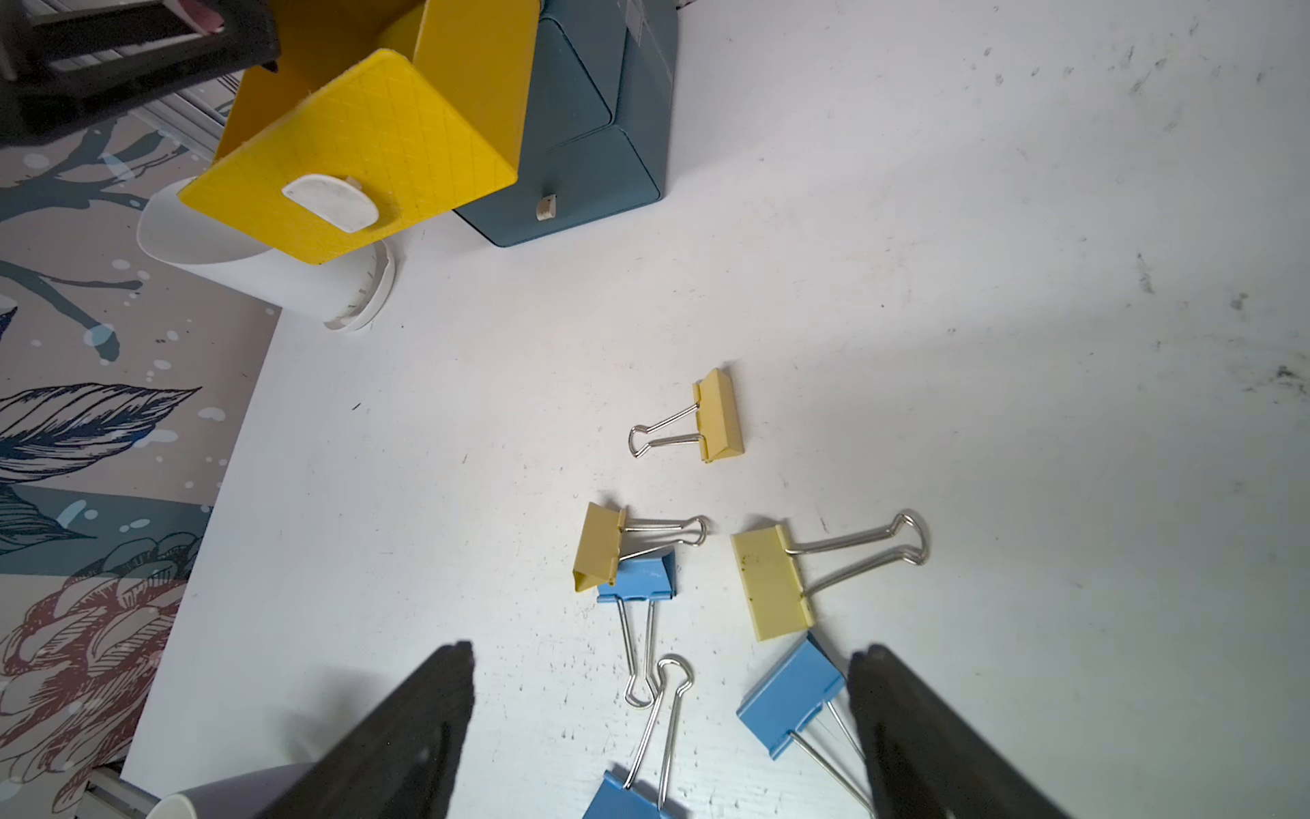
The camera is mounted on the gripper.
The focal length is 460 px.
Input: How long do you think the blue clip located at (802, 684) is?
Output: The physical length of the blue clip located at (802, 684) comes to roughly 0.051 metres.
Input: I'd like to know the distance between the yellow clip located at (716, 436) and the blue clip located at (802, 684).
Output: The real-world distance between the yellow clip located at (716, 436) and the blue clip located at (802, 684) is approximately 0.131 metres.
